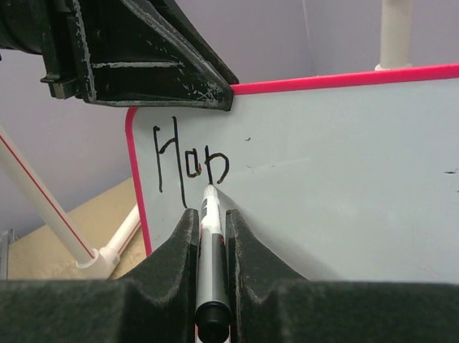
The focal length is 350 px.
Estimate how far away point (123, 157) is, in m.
0.706
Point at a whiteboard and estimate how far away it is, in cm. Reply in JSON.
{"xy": [389, 182], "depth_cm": 15.6}
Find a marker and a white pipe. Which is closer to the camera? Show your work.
Marker: at (212, 314), depth ≈ 8.9 cm
White pipe: at (396, 32), depth ≈ 32.0 cm
Comparison: 8.9 < 32.0
Answer: marker
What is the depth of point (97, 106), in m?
0.641
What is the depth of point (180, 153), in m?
0.232
